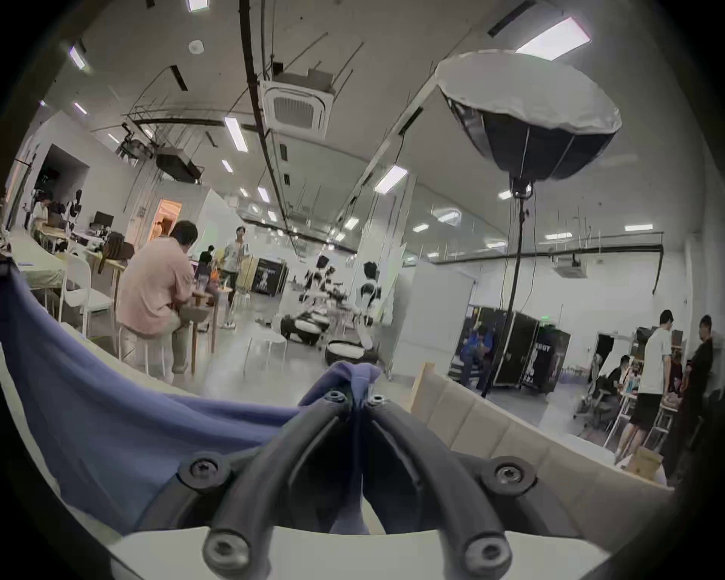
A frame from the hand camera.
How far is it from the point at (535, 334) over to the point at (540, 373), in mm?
777 mm

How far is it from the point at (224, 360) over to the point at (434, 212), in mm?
7303 mm

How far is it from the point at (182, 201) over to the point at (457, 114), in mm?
7507 mm

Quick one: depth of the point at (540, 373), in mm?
2990 mm

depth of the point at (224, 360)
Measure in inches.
76.7 in

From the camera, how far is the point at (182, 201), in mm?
4741 mm

